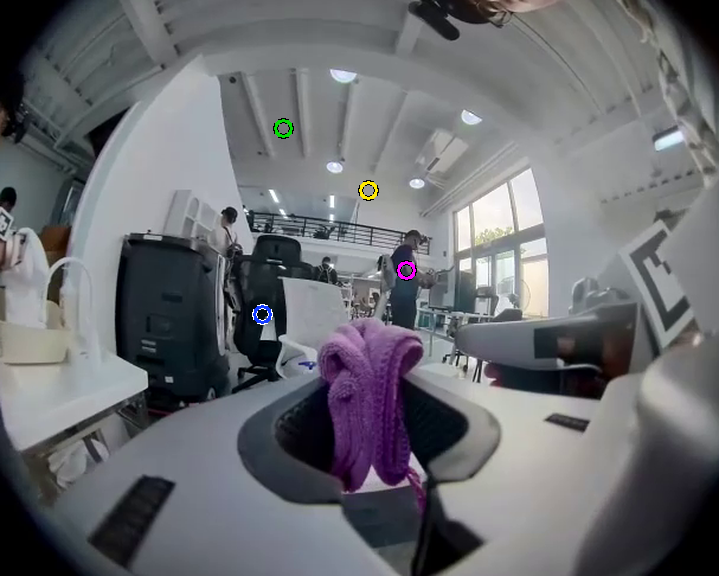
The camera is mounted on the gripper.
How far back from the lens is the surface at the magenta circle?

5.9 ft

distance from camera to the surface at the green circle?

14.0 ft

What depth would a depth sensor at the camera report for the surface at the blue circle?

3.5 ft

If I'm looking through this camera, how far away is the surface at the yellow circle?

20.3 ft

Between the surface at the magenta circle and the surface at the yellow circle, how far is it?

18.4 ft

